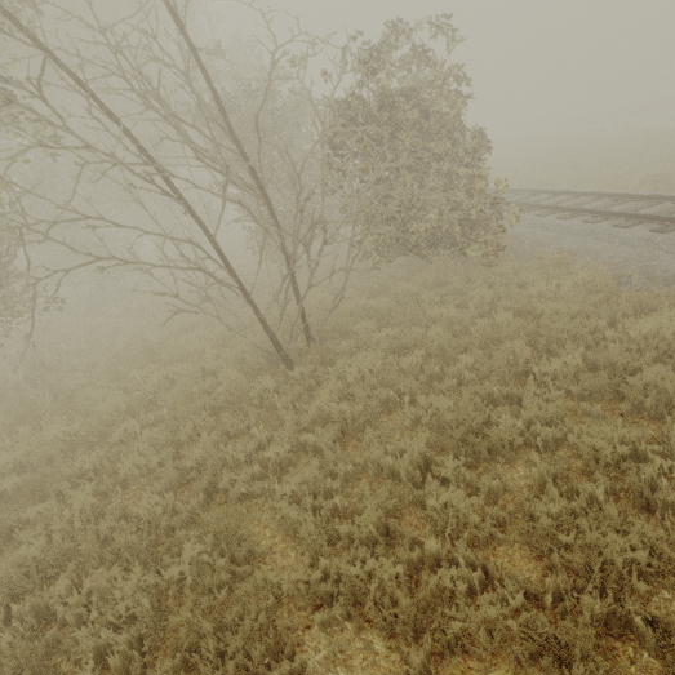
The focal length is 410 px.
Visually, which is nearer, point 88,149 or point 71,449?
point 88,149

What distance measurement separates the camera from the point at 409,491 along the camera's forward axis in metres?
4.96

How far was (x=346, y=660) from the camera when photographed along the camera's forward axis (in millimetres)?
3625

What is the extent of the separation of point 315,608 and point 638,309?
6368 mm

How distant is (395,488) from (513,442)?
1651 mm

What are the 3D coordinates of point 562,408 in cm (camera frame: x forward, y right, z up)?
(508, 277, -86)

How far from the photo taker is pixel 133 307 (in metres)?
15.7

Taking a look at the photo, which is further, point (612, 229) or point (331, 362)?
point (612, 229)

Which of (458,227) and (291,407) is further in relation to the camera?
(458,227)

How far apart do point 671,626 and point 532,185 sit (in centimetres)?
1943

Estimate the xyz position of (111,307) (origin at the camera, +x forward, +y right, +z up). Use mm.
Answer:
(15539, -8345, 1148)

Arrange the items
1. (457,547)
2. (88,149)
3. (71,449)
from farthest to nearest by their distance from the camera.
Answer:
(71,449), (88,149), (457,547)

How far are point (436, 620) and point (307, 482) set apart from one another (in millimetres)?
1932

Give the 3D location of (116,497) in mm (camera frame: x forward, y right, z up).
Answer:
(6361, -3225, -2322)

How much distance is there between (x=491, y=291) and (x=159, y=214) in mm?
17953

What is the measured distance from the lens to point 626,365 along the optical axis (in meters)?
5.26

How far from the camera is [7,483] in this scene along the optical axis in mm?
6725

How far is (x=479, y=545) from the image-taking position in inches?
162

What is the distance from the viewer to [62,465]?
683 cm

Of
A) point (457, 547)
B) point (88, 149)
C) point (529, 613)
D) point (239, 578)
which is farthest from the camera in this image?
point (88, 149)

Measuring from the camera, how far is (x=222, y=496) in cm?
579

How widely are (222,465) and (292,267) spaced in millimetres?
3184

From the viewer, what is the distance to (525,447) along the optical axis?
514 centimetres
